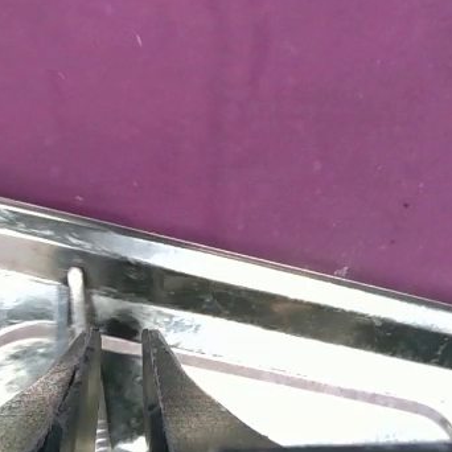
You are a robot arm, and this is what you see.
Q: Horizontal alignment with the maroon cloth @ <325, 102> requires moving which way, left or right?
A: Pretty sure it's right.
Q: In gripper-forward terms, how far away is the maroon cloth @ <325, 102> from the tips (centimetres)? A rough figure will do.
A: Around 6 centimetres forward.
